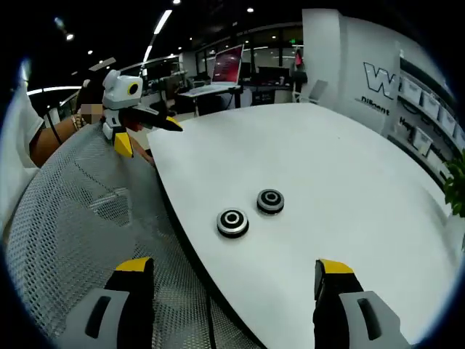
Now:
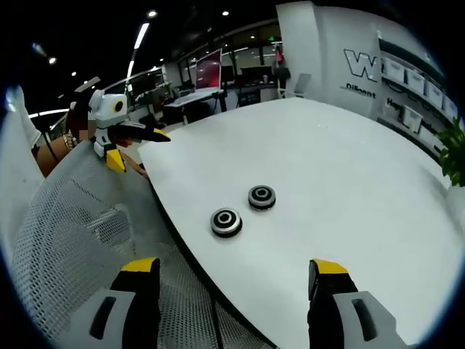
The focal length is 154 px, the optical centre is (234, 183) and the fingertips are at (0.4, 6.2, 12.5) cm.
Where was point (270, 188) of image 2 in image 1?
[280, 193]
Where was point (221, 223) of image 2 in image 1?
[228, 223]
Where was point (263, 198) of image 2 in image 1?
[272, 202]
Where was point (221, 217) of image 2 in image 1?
[228, 217]
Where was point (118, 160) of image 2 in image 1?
[127, 144]
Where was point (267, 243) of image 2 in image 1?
[271, 247]
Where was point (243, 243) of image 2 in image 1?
[248, 246]
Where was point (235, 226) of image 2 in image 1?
[241, 228]
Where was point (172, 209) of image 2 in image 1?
[178, 201]
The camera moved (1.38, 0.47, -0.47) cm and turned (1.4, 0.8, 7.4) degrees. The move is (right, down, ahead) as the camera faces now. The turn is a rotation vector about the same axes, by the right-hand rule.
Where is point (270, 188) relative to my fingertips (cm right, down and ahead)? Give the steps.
In image 1: (280, 193)
Lens distortion: small
Corrected for the turn = (280, 193) rotated by (-1.4, -0.8, -7.4) degrees = (279, 191)
Parallax in x = 279 - 270 = 9 px, too small to triangulate
Estimated depth ≈ 23.7 cm
Right of the camera = (x - centre x) × depth / focal length = (270 - 234) × 23.7 / 154 = 5.5 cm
Down from the camera = (y - centre y) × depth / focal length = (188 - 183) × 23.7 / 154 = 0.8 cm
From the fingertips = (right, down, depth) - fingertips = (5.5, 0.8, 23.7) - (0.4, 6.2, 12.5) = (5.1, -5.4, 11.2) cm
Between the fingers? no
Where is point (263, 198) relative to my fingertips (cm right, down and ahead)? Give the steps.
In image 1: (272, 202)
Lens distortion: small
Corrected for the turn = (272, 202) rotated by (-1.4, -0.8, -7.4) degrees = (272, 201)
Parallax in x = 272 - 263 = 9 px, too small to triangulate
Estimated depth ≈ 22.6 cm
Right of the camera = (x - centre x) × depth / focal length = (263 - 234) × 22.6 / 154 = 4.3 cm
Down from the camera = (y - centre y) × depth / focal length = (198 - 183) × 22.6 / 154 = 2.2 cm
From the fingertips = (right, down, depth) - fingertips = (4.3, 2.2, 22.6) - (0.4, 6.2, 12.5) = (3.9, -4.0, 10.1) cm
Between the fingers? no
